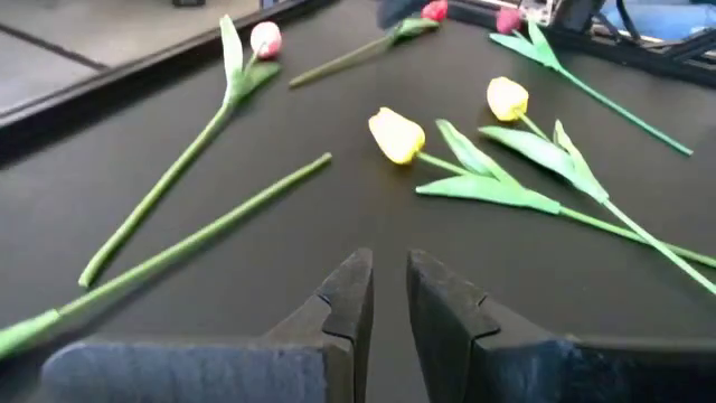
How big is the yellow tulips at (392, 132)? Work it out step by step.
Real span: about 4.6 cm
Endpoints: (373, 114), (417, 154)
Apparent span = sqrt((417 - 373)^2 + (154 - 114)^2) = 59 px
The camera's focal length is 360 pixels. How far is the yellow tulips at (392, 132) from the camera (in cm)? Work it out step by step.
Depth = focal length * real span / apparent span = 360 * 4.6 / 59 = 28.1 cm
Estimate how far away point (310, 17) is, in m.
0.506
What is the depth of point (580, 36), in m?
0.531
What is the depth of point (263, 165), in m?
0.269
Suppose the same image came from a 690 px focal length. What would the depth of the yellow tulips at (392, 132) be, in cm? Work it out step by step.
Depth = focal length * real span / apparent span = 690 * 4.6 / 59 = 53.8 cm
